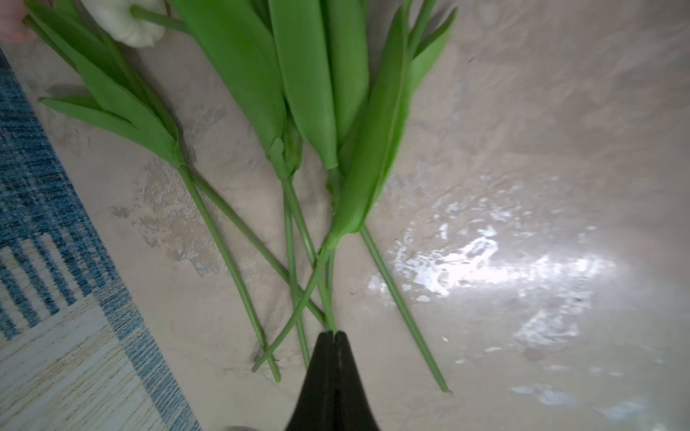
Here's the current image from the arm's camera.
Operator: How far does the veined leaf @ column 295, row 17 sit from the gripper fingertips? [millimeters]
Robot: 119 mm
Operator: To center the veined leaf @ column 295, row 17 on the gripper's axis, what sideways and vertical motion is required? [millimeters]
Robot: left: 12 mm, then up: 107 mm
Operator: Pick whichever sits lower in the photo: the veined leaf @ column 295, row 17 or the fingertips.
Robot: the fingertips
